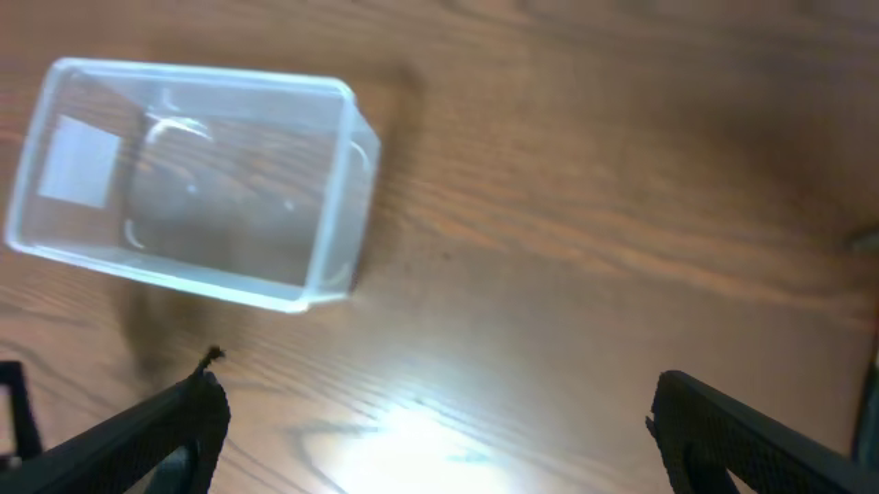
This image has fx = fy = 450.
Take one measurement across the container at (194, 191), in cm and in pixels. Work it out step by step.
Physical size ≈ 31.6 cm
Edges: (27, 137), (366, 207)
Size in pixels = √((366 - 27)² + (207 - 137)²) = 346 px
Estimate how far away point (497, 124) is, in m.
0.42
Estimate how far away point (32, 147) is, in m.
0.40
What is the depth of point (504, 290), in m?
0.40
